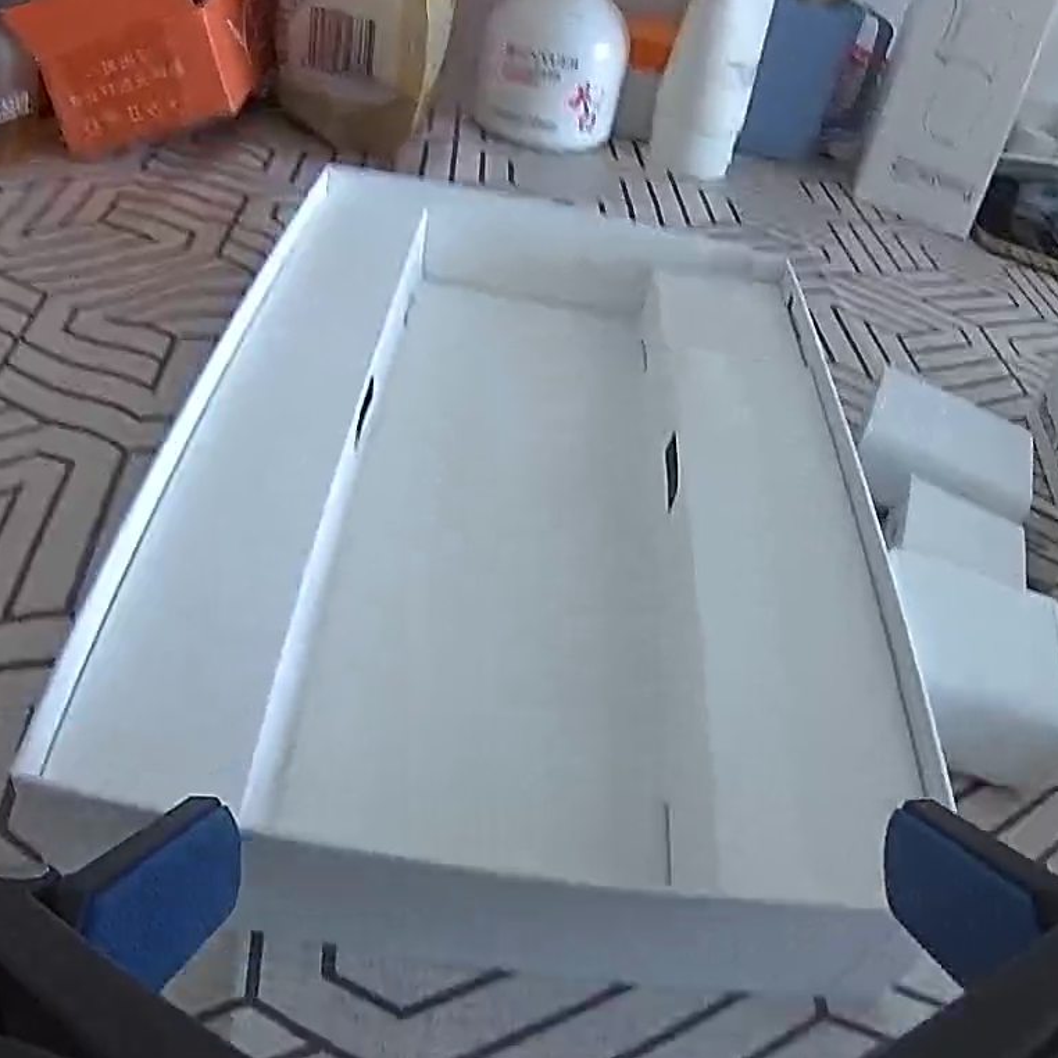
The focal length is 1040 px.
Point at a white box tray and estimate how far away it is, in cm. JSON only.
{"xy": [542, 571], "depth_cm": 26.8}
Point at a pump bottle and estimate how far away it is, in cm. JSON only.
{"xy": [556, 57], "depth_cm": 46.9}
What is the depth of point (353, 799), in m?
0.206
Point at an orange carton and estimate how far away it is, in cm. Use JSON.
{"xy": [132, 64], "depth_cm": 37.8}
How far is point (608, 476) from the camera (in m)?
0.303
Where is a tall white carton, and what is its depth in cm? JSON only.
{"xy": [965, 43], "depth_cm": 47.7}
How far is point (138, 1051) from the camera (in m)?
0.064
